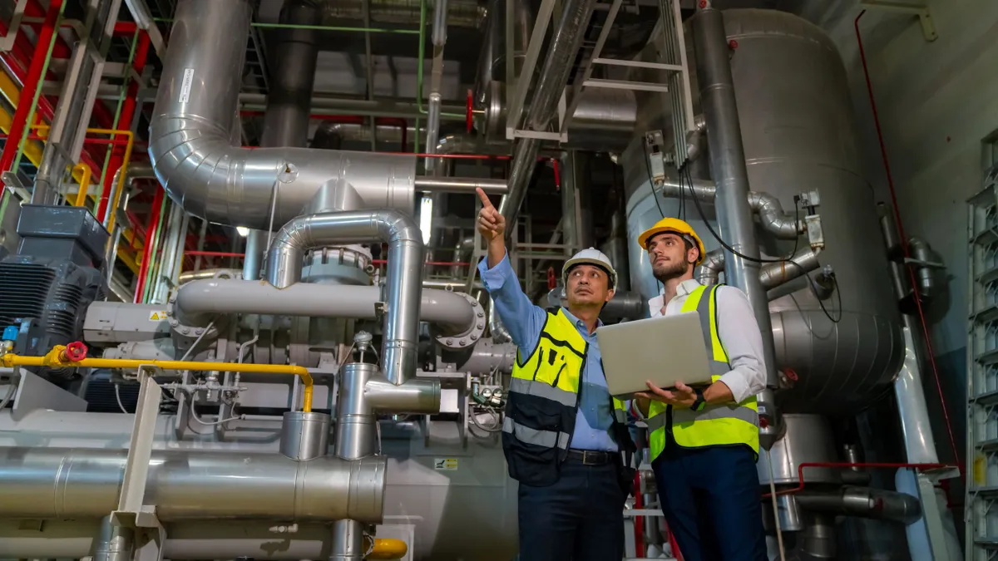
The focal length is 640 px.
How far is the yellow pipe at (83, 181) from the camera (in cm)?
456.2
